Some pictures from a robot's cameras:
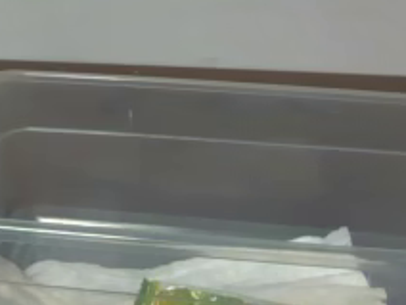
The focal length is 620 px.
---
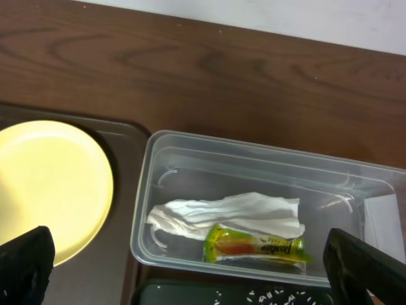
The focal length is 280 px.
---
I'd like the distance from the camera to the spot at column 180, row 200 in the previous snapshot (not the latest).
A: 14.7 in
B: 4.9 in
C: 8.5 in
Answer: A
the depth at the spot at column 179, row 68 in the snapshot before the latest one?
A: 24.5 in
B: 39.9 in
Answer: A
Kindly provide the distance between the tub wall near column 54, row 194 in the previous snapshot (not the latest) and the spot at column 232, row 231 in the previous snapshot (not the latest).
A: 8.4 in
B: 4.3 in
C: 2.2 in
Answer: B
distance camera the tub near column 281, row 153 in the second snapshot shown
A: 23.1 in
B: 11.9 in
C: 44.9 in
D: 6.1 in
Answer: B
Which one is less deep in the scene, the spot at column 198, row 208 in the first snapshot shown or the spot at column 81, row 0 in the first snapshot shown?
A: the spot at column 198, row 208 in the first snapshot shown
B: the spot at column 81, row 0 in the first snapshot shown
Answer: A
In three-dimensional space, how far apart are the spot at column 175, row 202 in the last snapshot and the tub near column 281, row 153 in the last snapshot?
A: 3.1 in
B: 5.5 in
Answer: B
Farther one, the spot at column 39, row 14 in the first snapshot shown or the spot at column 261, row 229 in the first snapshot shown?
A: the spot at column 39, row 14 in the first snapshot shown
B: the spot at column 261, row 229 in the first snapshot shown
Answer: A
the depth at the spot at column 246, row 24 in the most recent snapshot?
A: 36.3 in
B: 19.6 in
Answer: B
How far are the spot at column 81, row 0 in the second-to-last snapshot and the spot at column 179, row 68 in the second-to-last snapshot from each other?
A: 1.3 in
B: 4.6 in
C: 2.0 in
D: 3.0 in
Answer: B
